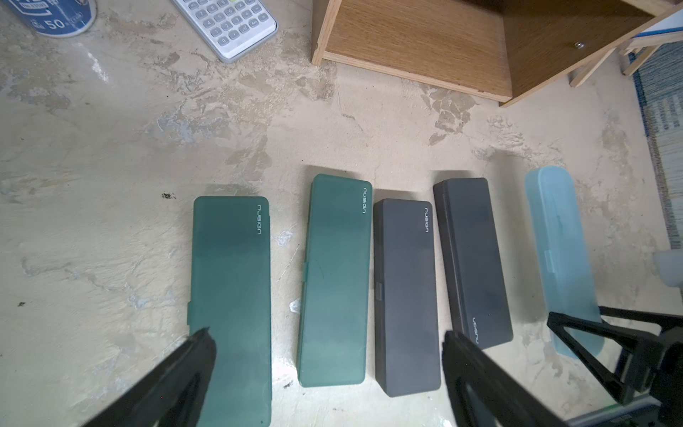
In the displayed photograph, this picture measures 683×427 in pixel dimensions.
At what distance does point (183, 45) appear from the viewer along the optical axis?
0.259 meters

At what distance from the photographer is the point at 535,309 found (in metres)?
0.341

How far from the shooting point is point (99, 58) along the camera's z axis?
0.234 meters

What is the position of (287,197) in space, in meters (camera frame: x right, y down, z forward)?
(-0.048, -0.011, 0.267)

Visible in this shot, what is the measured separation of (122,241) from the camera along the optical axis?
0.219m

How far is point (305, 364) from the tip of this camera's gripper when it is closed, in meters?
0.158

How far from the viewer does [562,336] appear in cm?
26.4

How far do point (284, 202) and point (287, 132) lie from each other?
7.7 cm

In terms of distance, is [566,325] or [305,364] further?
[566,325]

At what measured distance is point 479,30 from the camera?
358mm

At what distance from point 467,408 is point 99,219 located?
0.295 m

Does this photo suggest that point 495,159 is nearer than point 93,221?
No

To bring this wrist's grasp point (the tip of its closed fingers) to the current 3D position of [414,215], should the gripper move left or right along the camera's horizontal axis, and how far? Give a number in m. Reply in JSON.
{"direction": "right", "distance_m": 0.098}

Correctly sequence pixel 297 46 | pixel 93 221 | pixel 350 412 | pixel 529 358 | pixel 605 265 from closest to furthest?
pixel 93 221
pixel 350 412
pixel 297 46
pixel 529 358
pixel 605 265

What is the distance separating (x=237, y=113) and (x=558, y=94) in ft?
1.777

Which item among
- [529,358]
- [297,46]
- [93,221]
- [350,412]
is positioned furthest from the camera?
[529,358]

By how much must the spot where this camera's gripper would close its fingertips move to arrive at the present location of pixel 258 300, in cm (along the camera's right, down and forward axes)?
(-6.7, 2.9, 12.4)

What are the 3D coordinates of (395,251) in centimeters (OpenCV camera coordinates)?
(7.2, 4.6, 26.6)

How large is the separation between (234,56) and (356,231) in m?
0.223

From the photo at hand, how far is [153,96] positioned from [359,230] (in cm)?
24.7

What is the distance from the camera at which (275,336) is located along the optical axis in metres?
0.243

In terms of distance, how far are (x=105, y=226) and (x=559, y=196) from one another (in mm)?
495

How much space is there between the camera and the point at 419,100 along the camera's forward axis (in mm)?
335

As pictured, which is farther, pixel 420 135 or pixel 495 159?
pixel 495 159

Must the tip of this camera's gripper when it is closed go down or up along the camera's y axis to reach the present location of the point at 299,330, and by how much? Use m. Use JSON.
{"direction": "down", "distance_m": 0.069}

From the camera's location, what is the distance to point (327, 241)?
24.6cm

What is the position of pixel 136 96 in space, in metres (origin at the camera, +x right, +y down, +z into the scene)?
(-0.194, -0.104, 0.239)
